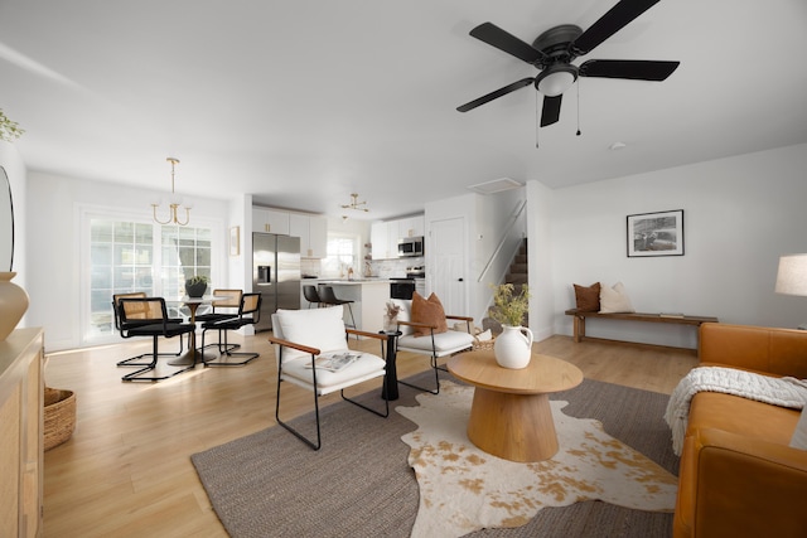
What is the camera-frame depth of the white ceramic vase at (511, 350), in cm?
206.4
